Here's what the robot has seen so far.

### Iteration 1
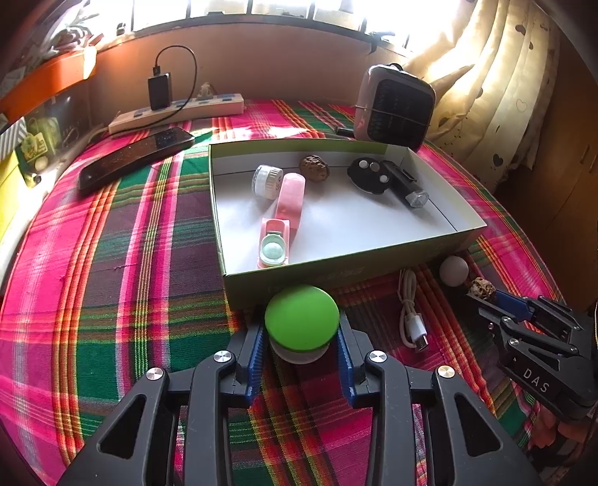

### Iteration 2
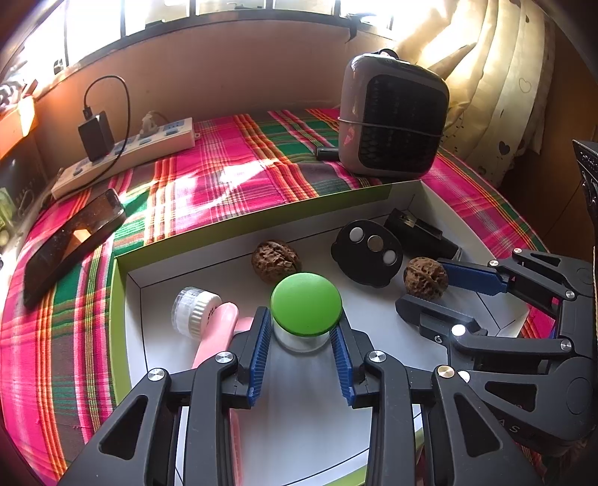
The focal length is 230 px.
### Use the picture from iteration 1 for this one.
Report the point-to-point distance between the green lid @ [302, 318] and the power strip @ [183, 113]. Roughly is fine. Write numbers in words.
Thirty-nine centimetres

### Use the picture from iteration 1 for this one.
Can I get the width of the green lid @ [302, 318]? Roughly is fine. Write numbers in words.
Three centimetres

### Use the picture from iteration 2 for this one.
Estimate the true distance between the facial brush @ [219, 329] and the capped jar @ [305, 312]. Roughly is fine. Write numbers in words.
Four centimetres

